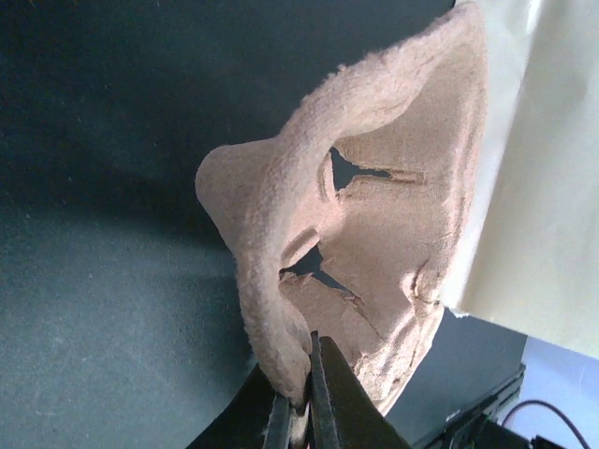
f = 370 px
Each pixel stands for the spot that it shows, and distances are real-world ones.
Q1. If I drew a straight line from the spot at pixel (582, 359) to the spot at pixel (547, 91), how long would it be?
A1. About 66.4cm.

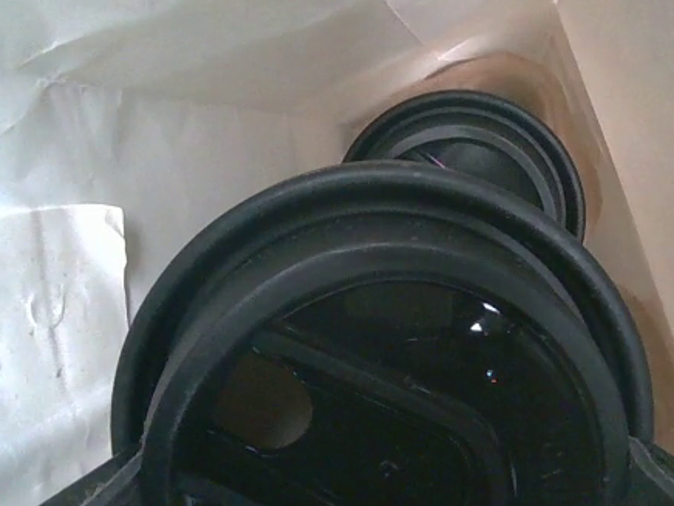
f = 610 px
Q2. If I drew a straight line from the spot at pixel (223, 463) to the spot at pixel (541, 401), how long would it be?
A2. About 4.6cm.

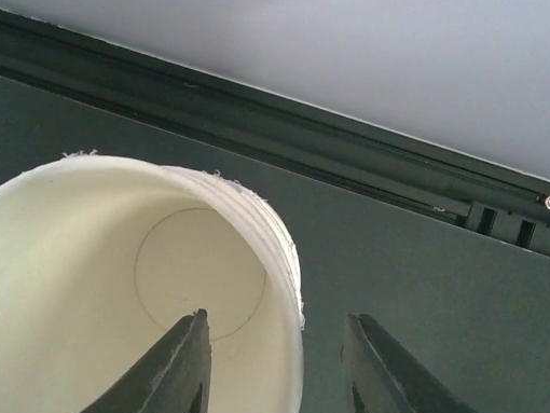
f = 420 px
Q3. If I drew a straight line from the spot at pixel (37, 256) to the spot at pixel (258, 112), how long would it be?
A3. About 24.9cm.

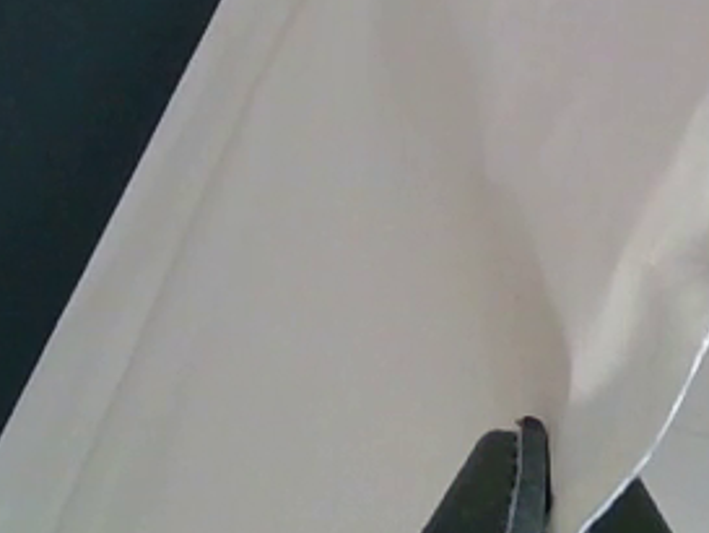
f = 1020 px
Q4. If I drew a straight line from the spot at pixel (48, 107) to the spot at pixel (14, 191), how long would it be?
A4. About 3.3cm.

